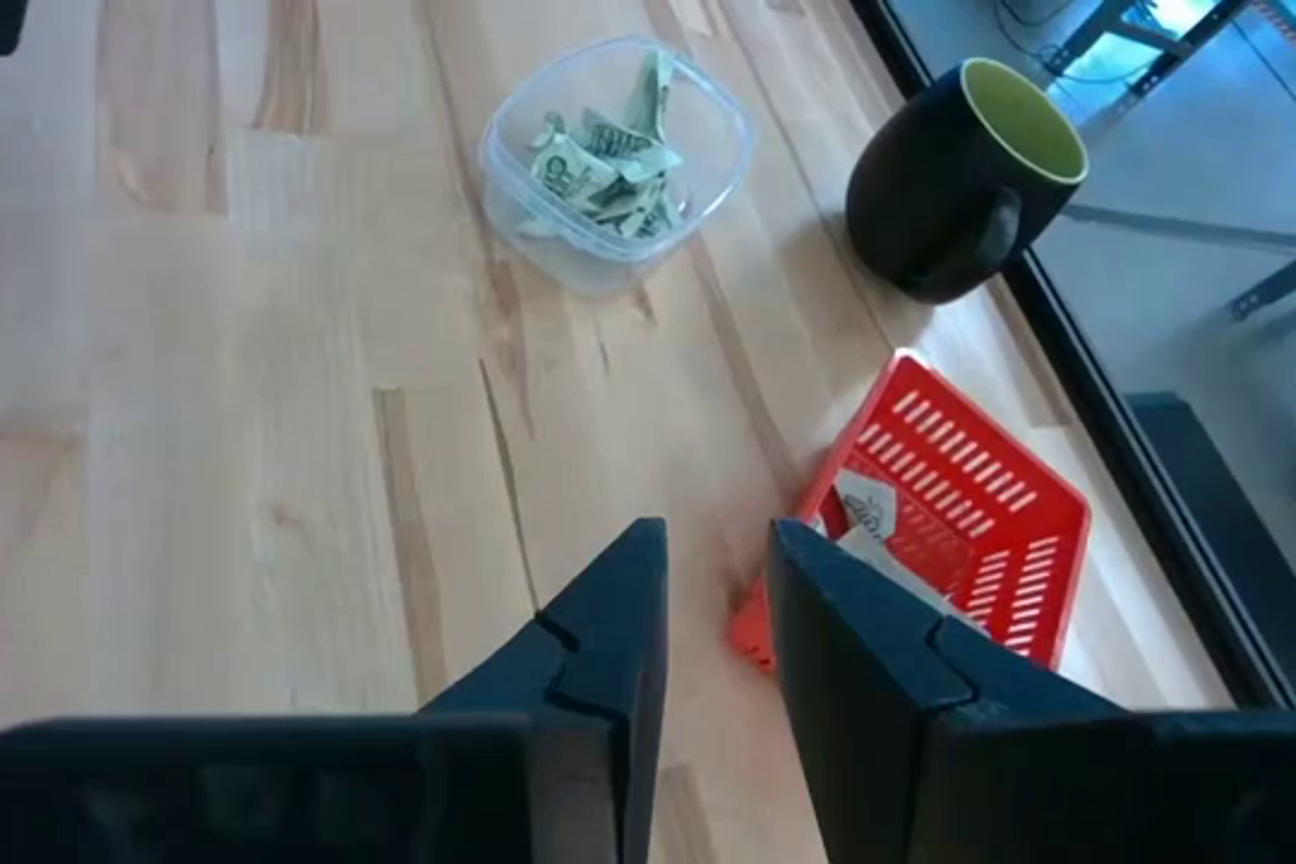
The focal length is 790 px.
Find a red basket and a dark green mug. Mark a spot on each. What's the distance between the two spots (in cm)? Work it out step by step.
Red basket: pixel (992, 524), depth ≈ 36.7 cm
Dark green mug: pixel (970, 166), depth ≈ 37.9 cm
Difference in the image plane ≈ 17.2 cm
Depth difference = 37.9 − 36.7 = 1.2 cm
Distance = √(difference in the image plane² + depth difference²) = √(17.2² + 1.2²) = 17.2 cm
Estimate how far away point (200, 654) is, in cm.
22.9
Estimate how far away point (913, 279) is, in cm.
43.2
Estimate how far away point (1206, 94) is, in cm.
357.9
